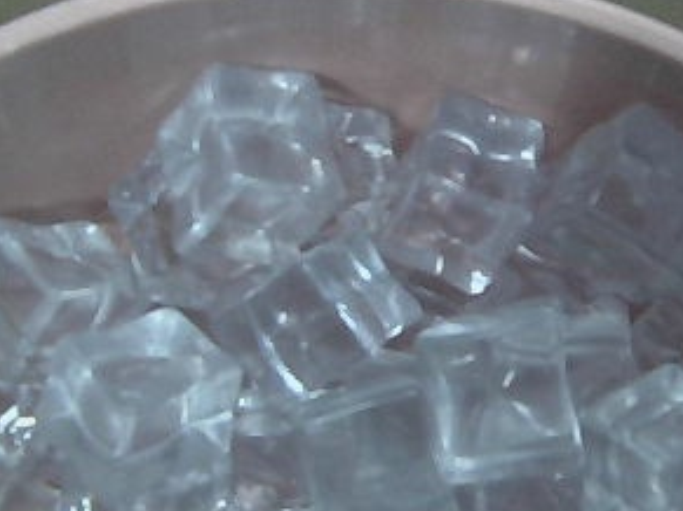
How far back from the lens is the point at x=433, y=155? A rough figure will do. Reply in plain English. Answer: The depth is 18 centimetres.
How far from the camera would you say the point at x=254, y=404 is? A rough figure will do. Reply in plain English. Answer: Its depth is about 19 centimetres.
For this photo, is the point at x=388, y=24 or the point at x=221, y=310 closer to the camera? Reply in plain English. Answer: It looks like the point at x=388, y=24 is nearer.
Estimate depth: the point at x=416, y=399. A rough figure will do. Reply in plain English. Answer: Estimated at 18 centimetres.
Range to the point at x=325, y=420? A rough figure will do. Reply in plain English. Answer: Roughly 18 centimetres.
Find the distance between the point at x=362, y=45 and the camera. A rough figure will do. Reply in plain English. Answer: It's about 16 centimetres away.
